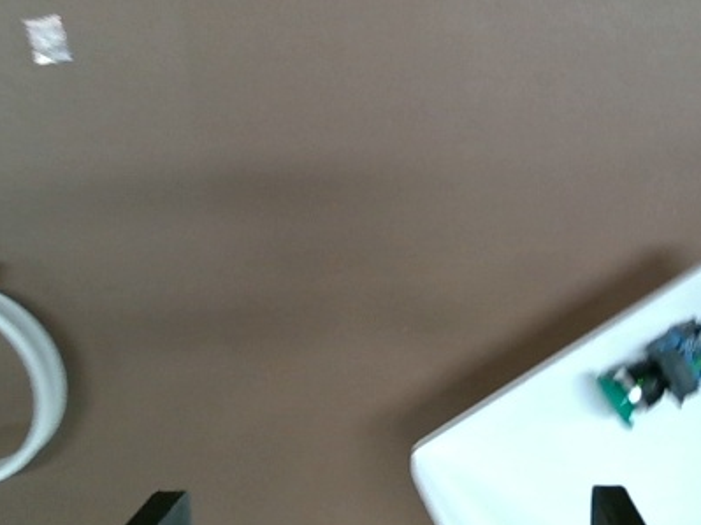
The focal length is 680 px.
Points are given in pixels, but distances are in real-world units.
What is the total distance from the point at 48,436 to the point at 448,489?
304mm

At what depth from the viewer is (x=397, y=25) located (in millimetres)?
460

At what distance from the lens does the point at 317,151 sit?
0.486 metres

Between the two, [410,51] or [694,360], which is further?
[410,51]

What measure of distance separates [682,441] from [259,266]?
32.4 cm

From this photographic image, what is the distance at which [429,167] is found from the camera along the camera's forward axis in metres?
0.483

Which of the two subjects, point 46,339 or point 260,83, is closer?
point 260,83

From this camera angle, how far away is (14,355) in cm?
54.2

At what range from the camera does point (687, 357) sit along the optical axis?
0.407 meters

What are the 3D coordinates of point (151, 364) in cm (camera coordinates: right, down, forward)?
(-14.7, 7.6, 53.6)

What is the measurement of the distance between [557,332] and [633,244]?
0.087 metres

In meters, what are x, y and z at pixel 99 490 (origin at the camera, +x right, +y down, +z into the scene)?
(-0.195, 0.180, 0.568)

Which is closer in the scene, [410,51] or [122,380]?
[410,51]

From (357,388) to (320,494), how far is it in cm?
9.7

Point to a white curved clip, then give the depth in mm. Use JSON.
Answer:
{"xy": [48, 383], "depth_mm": 526}

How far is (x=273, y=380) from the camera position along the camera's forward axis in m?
0.533

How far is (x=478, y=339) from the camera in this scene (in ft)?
1.684

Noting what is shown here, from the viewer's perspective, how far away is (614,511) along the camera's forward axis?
0.427 feet
